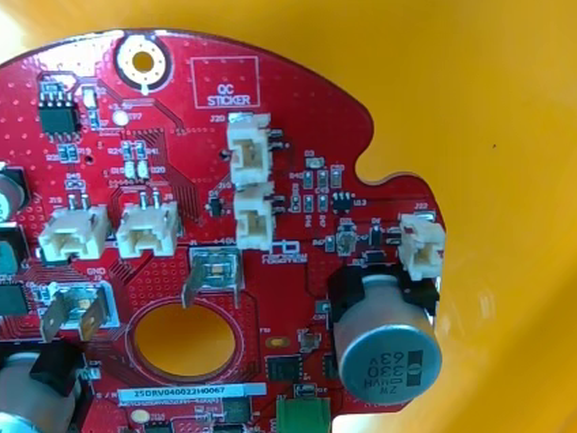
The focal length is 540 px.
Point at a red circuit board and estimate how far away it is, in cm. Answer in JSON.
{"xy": [181, 139], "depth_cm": 8.9}
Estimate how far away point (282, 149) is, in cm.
9.2
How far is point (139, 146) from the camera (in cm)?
8.9
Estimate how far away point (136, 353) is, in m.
0.106
